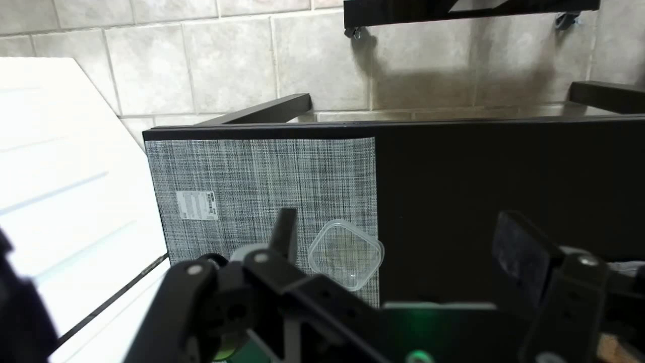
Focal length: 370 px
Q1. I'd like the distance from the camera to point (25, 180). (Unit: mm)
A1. Somewhere near 914 millimetres.

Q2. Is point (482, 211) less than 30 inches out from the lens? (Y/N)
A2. Y

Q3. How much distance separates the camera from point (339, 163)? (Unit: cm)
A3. Maybe 48.1 centimetres.

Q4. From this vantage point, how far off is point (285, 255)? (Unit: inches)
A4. Roughly 4.9 inches.

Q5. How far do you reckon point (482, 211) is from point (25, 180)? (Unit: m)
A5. They're about 1.041 metres apart.

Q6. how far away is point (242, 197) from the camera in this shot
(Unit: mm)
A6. Maybe 528 millimetres.

